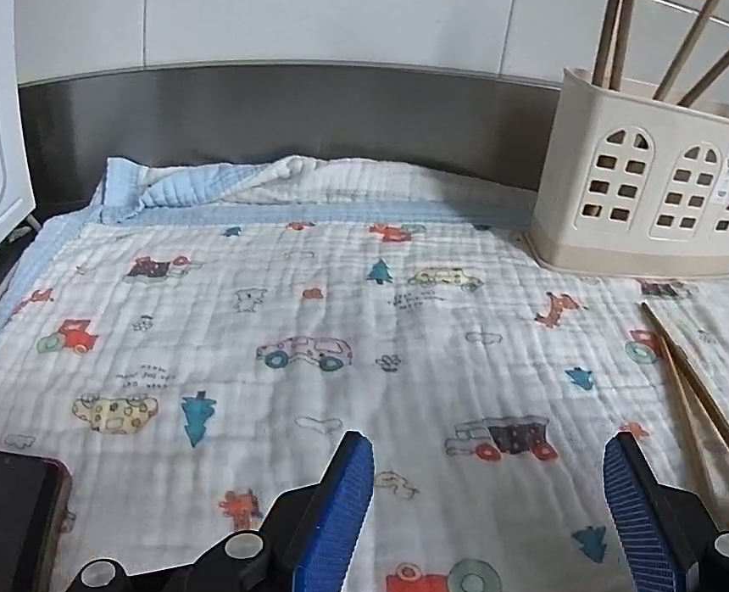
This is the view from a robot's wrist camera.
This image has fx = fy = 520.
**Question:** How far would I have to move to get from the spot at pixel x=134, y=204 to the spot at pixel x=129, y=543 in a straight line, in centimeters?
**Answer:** 31.4

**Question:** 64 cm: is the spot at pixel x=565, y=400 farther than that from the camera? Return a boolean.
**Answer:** false

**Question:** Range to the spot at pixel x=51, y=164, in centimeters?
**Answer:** 44.5

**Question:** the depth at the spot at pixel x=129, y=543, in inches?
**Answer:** 7.3

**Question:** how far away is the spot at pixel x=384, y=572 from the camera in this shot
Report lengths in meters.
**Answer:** 0.182

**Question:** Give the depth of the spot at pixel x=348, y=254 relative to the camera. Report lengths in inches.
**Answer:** 14.6

